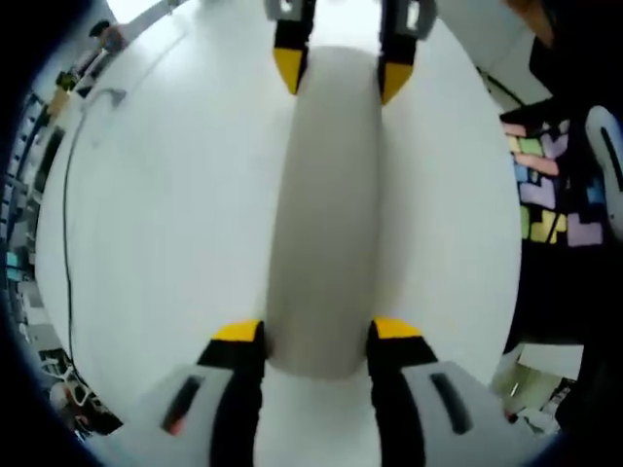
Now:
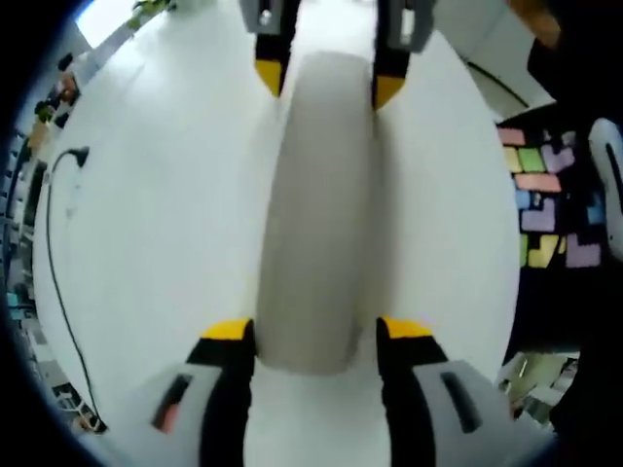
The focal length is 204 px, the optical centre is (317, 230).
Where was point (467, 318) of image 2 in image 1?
[473, 255]
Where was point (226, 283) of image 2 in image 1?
[247, 178]
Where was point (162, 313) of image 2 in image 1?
[171, 213]
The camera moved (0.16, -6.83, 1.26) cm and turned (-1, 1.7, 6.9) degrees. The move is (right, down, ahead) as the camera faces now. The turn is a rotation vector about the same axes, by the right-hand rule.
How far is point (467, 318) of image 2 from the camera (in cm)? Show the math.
Match in image 1: (473, 255)
Lens distortion: too large to triangulate
Depth ≈ 12.0 cm
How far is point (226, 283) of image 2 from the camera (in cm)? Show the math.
Match in image 1: (247, 178)
Lens distortion: too large to triangulate
Depth ≈ 12.3 cm
